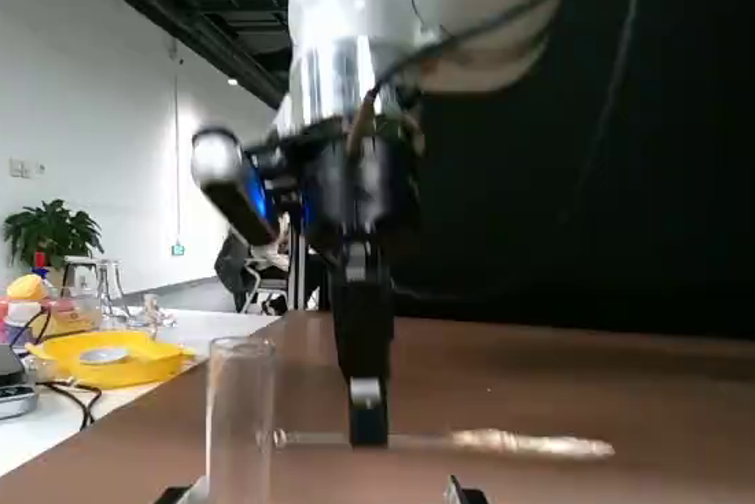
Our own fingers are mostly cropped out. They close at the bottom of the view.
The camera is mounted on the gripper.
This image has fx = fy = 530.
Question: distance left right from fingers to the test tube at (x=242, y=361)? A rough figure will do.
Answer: About 3 centimetres to the left.

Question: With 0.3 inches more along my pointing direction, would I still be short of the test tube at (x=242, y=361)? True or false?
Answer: true

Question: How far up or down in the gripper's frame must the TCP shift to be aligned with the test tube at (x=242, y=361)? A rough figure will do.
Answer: It's 4 centimetres up.

